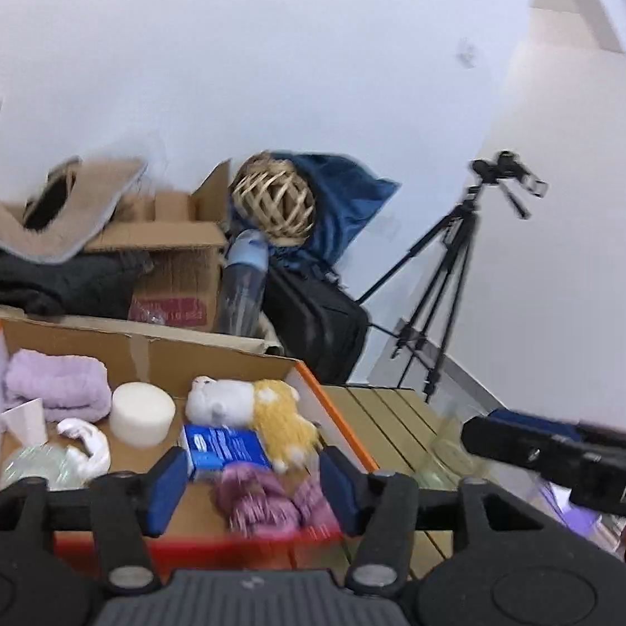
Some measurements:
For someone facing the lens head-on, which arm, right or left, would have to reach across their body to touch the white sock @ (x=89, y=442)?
Left.
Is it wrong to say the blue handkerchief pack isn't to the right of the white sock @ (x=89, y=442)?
Yes.
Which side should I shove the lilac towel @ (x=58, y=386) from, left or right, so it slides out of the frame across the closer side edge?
Right.
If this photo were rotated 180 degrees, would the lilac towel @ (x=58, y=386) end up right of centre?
Yes.
